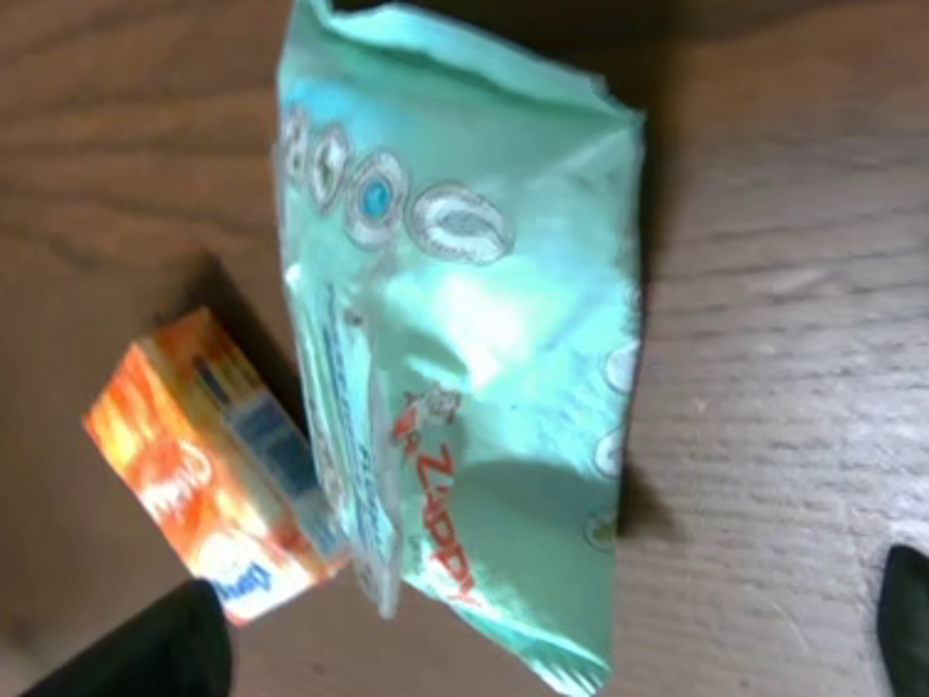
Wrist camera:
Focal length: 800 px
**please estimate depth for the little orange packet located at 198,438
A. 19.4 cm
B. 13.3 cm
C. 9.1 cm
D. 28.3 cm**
A

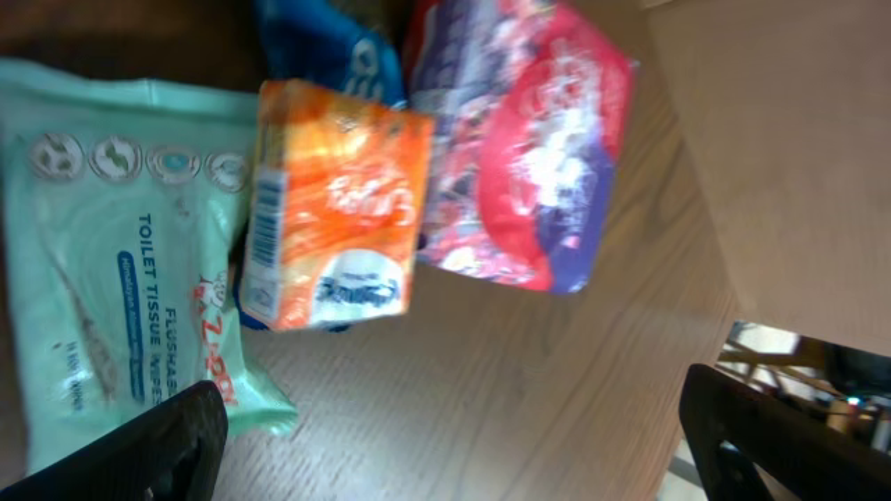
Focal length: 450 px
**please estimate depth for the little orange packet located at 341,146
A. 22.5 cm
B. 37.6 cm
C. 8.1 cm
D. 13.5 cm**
D

